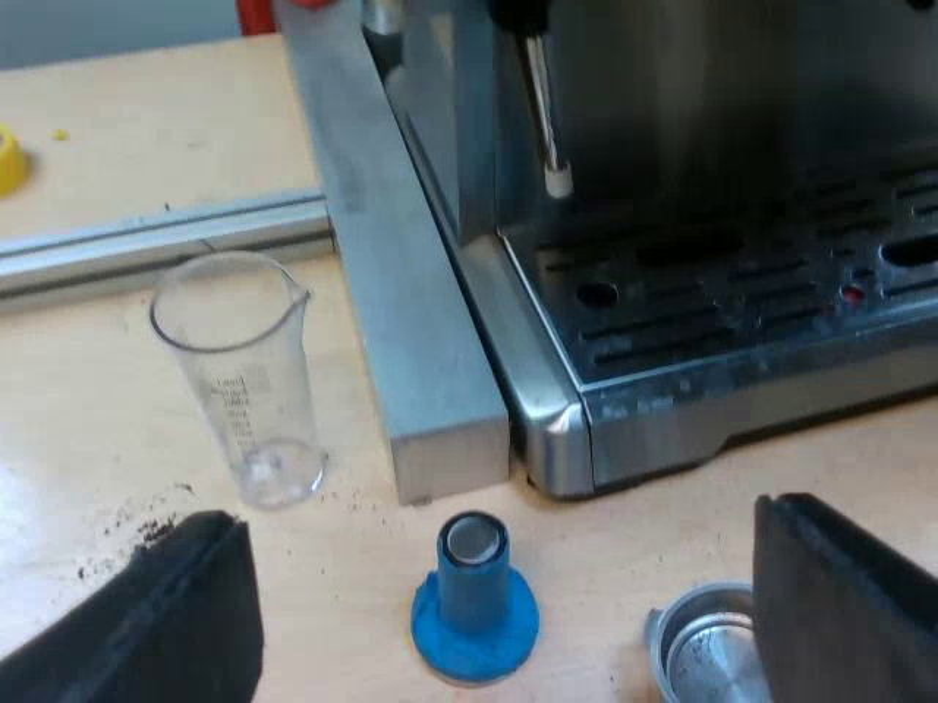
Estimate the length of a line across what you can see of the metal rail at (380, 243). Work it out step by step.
True size ≈ 5.0 cm
Edges: (340, 254), (436, 230)
Size in pixels = sqrt((436 - 340)^2 + (254 - 230)^2) = 99 px
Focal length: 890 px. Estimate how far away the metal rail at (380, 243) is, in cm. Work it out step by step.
Distance from the camera = focal length * true size / size in pixels = 890 * 5.0 / 99 = 44.9 cm
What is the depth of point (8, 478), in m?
0.41
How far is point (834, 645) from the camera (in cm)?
9.7
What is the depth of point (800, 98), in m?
0.44
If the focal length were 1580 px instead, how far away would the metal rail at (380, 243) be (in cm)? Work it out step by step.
Distance from the camera = focal length * true size / size in pixels = 1580 * 5.0 / 99 = 79.8 cm
